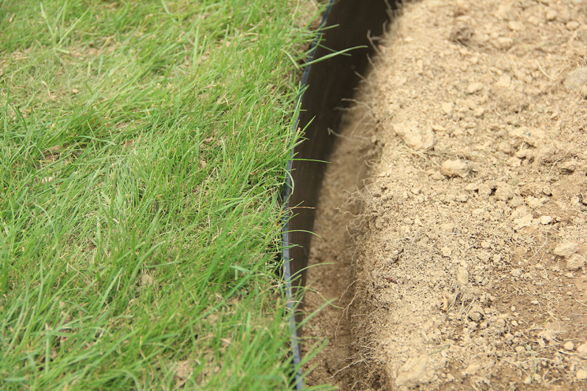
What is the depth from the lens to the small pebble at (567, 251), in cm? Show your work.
Edge pixels: (554, 248), (576, 250)
Physical size parallel to the image plane: about 2.6 cm
Size in pixels = sqrt((576 - 554)^2 + (250 - 248)^2) = 22 px
Focal length: about 1560 px
Depth = focal length * physical size / size in pixels = 1560 * 2.6 / 22 = 184.4 cm
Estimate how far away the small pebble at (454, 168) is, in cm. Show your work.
Edge pixels: (440, 169), (468, 169)
Physical size parallel to the image plane: about 3.3 cm
Size in pixels = 468 - 440 = 28 px
Depth = focal length * physical size / size in pixels = 1560 * 3.3 / 28 = 183.9 cm
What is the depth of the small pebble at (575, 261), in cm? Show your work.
Edge pixels: (566, 262), (585, 262)
Physical size parallel to the image plane: about 2.2 cm
Size in pixels = 585 - 566 = 19 px
Depth = focal length * physical size / size in pixels = 1560 * 2.2 / 19 = 180.6 cm
